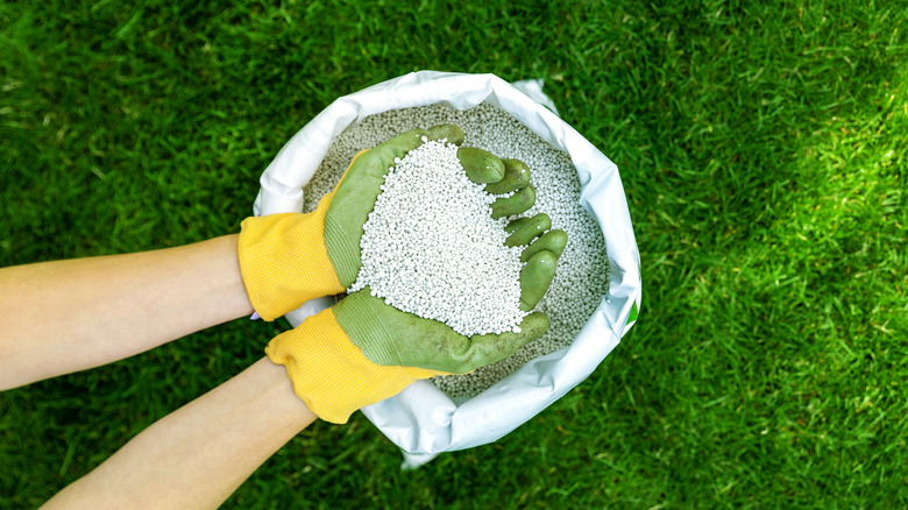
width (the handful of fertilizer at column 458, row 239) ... 142 mm.
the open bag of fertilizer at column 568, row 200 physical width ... 296 mm.
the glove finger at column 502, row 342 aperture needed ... 18 mm.
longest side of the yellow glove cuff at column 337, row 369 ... 102 mm.
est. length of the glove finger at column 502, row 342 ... 78 mm.
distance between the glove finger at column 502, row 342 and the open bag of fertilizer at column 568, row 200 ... 153 mm.
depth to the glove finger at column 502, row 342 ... 518 mm.
